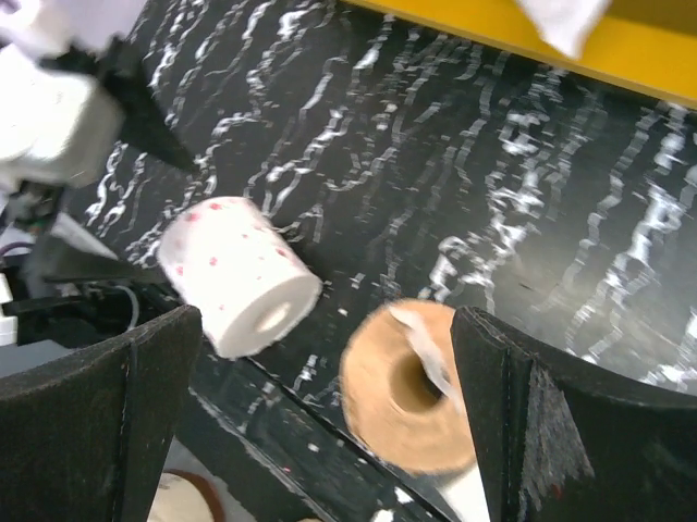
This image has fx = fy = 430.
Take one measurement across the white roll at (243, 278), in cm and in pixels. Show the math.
Physical size ≈ 15.3 cm
Opposite edges: (195, 205), (282, 337)
Size in the image = √((282 - 195)² + (337 - 205)²) = 158 px
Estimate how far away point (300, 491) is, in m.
0.409
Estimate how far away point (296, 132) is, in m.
0.481
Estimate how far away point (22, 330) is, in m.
0.389
